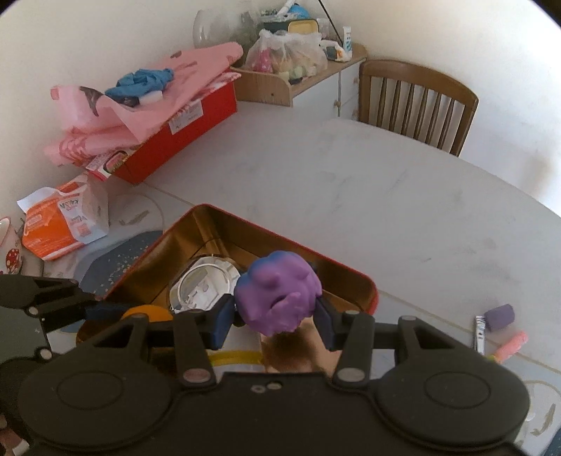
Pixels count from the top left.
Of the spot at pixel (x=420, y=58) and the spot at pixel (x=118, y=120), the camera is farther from the spot at pixel (x=420, y=58).
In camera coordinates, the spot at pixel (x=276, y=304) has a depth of 5 inches.
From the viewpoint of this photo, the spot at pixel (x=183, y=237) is 10 inches away.
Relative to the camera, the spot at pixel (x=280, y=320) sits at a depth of 5 inches.
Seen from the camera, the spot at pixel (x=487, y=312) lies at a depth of 7 inches.
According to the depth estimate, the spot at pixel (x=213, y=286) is 9 inches from the camera.
